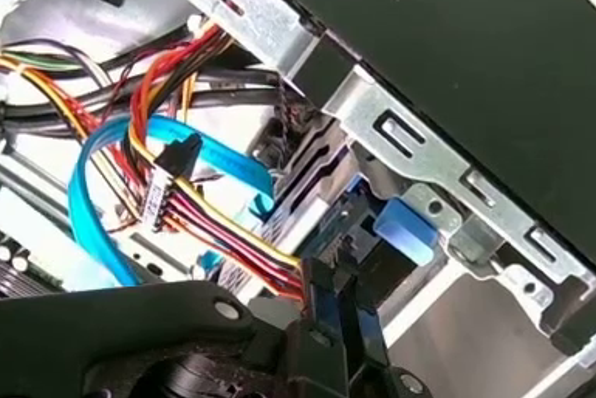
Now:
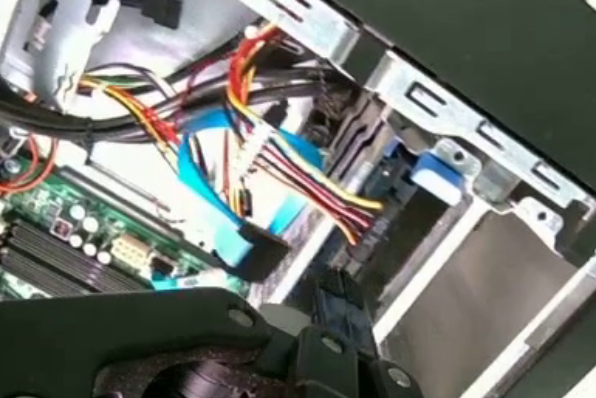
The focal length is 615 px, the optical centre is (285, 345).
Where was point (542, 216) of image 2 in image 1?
[530, 287]
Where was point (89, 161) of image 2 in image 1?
[8, 150]
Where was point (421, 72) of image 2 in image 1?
[396, 97]
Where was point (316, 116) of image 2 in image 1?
[275, 126]
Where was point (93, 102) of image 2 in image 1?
[9, 84]
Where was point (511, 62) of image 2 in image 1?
[513, 99]
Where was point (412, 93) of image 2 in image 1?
[382, 124]
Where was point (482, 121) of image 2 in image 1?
[468, 168]
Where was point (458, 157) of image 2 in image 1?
[435, 207]
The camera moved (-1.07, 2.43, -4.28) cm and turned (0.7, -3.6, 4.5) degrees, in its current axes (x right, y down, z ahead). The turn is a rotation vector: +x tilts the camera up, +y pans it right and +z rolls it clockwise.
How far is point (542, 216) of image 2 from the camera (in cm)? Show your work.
Match in image 1: (530, 287)
Lens distortion: small
Corrected for the turn = (530, 287) rotated by (-0.7, 3.6, -4.5) degrees = (570, 272)
Shift in y = 272 - 216 = 56 px
Pixels from centre = 272 - 345 = -73 px
Depth = (focal length * move down - pixels from centre * move ahead) / shift = (615 * 2.43 - (-73) * (-4.28)) / 56 = (1494.45 - 312.44) / 56 = 1182.01 / 56 = 21.1 cm
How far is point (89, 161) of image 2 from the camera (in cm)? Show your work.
Match in image 1: (8, 150)
Lens distortion: small
Corrected for the turn = (8, 150) rotated by (-0.7, 3.6, -4.5) degrees = (41, 183)
Shift in x = 41 - 89 = -48 px
Pixels from centre = 41 - 285 = -244 px
Depth = (focal length * move right - pixels from centre * move ahead) / shift = (615 * (-1.07) - (-244) * (-4.28)) / (-48) = (-658.05 - 1044.32) / (-48) = -1702.37 / (-48) = 35.5 cm
